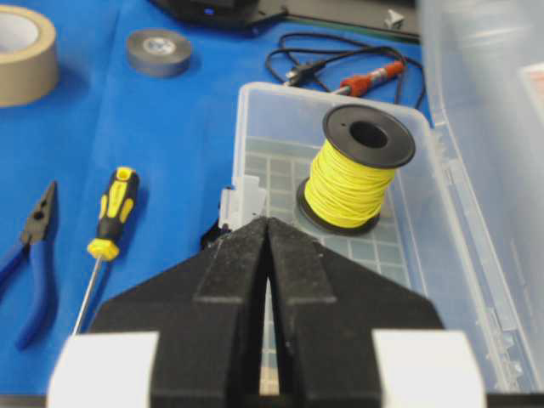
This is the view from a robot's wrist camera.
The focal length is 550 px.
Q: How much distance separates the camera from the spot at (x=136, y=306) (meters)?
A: 0.096 m
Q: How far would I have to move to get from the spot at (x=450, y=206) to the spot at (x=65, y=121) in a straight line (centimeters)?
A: 34.9 cm
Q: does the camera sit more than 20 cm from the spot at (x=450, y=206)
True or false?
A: true
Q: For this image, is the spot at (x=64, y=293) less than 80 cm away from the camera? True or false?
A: true
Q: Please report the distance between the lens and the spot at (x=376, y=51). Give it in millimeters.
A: 713 mm
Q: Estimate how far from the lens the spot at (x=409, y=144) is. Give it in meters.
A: 0.444 m
